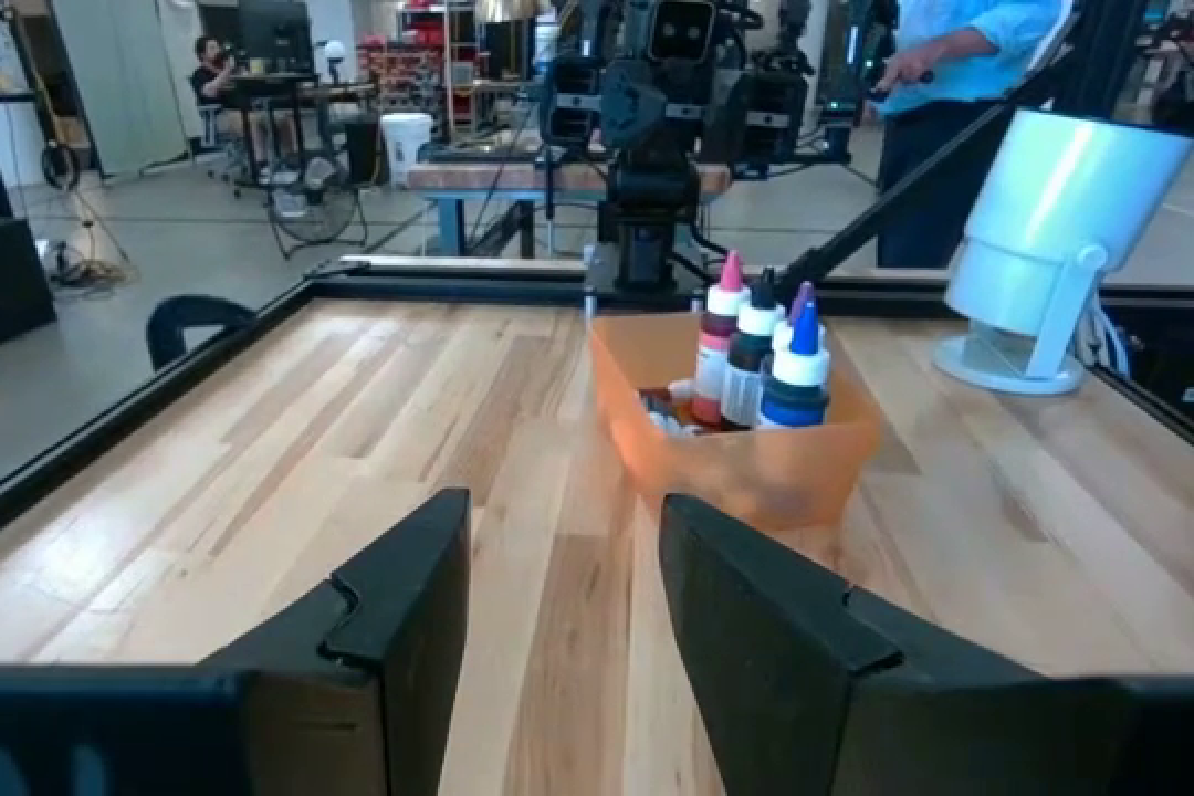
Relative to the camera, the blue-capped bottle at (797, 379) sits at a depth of 38 cm.
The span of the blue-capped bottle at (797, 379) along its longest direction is 6 cm.
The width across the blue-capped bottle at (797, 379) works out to 3 cm.
